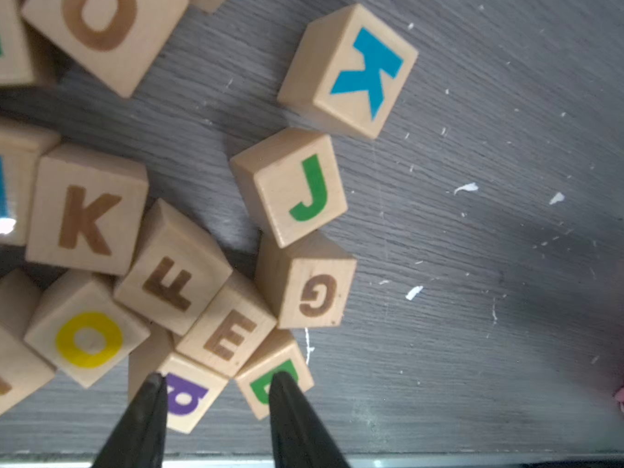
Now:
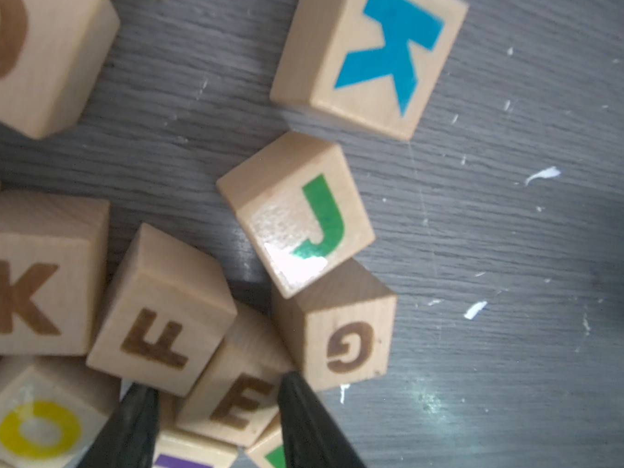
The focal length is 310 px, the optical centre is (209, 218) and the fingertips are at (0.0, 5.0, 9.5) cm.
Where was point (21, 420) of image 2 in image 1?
[77, 327]
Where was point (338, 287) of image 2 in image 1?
[316, 248]
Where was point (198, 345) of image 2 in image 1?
[200, 292]
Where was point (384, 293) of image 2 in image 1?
[348, 257]
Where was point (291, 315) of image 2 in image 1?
[277, 266]
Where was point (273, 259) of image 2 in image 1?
[275, 215]
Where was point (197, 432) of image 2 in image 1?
[194, 358]
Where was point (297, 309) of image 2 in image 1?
[285, 258]
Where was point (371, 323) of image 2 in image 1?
[336, 279]
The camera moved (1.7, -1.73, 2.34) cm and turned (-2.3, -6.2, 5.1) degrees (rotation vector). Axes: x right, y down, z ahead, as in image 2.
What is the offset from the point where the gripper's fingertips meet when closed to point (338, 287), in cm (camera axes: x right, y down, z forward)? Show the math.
In image 1: (316, 248)
Lens distortion: small
With the camera's turn undone = (316, 248) rotated by (2.3, 6.2, -5.1) degrees = (357, 225)
Shift in y = 225 − 287 = -62 px
Pixels from centre = 225 − 218 = 7 px
Depth = (focal length × move down − pixels from centre × move ahead) ÷ shift = (310 × (-1.73) − 7 × 2.34) ÷ (-62) = (-536.3 − 16.38) ÷ (-62) = -552.68 ÷ (-62) = 8.9 cm
Right of the camera = (x − centre x) × depth ÷ focal length = (338 − 209) × 8.9 ÷ 310 = 3.7 cm
Down from the camera = (y − centre y) × depth ÷ focal length = (287 − 218) × 8.9 ÷ 310 = 2.0 cm
Offset = (right, down, depth) − fingertips = (3.7, 2.0, 8.9) − (0.0, 5.0, 9.5) = (3.7, -3.0, -0.6) cm
Between the fingers? no
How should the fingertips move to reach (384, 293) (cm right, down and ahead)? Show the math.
In image 1: (348, 257)
Lens distortion: small
With the camera's turn undone = (348, 257) rotated by (2.3, 6.2, -5.1) degrees = (392, 232)
Shift in y = 232 − 293 = -61 px
Pixels from centre = 232 − 218 = 14 px
Depth = (focal length × move down − pixels from centre × move ahead) ÷ shift = (310 × (-1.73) − 14 × 2.34) ÷ (-61) = (-536.3 − 32.76) ÷ (-61) = -569.06 ÷ (-61) = 9.3 cm
Right of the camera ≈ 5.2 cm
Down from the camera ≈ 2.1 cm
Offset = (right, down, depth) − fingertips = (5.2, 2.1, 9.3) − (0.0, 5.0, 9.5) = (5.2, -2.9, -0.2) cm
Between the fingers? no
